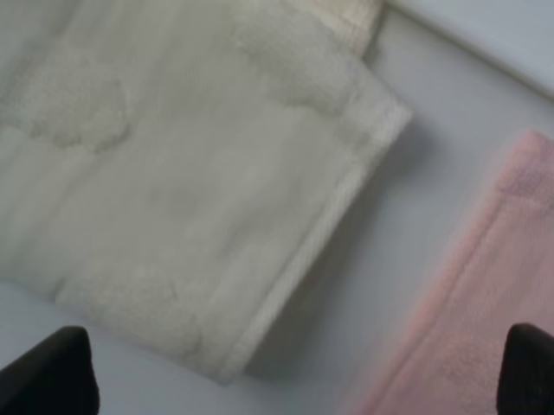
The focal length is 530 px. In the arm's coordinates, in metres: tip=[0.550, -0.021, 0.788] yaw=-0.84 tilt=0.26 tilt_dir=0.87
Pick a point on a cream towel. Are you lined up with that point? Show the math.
Cream towel: pixel (174, 173)
Spot straight below the gripper: (287, 277)
Offset right in the image ≈ -0.036 m
Offset up in the image ≈ 0.033 m
Image right, in the arm's axes = (cos(yaw), sin(yaw)) = (cos(-0.84), sin(-0.84)) = (0.667, -0.745)
Image up, in the arm's axes = (-sin(yaw), cos(yaw)) = (0.745, 0.667)
Move = offset right * image right + offset up * image up = -0.036 * (0.667, -0.745) + 0.033 * (0.745, 0.667) = (0.001, 0.049) m
New position = tip + move = (0.550, -0.021) + (0.001, 0.049) = (0.551, 0.028) m
Distance to move = sqrt(0.001^2 + 0.049^2) = 0.049 m
Lined up (within 0.02 m)? 0.049 >= 0.02, so no
